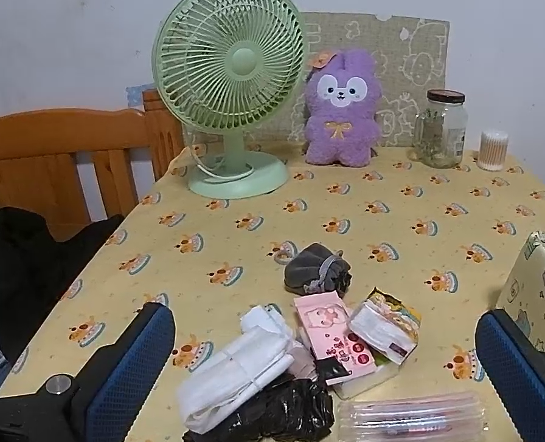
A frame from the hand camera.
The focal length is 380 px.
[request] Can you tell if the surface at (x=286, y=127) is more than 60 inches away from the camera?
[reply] No
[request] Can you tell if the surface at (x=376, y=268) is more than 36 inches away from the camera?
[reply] No
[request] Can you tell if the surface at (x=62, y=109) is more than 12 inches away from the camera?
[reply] Yes
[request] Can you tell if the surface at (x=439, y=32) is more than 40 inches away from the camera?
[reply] No
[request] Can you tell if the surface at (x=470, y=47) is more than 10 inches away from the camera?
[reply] Yes
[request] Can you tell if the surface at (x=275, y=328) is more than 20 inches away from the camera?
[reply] No
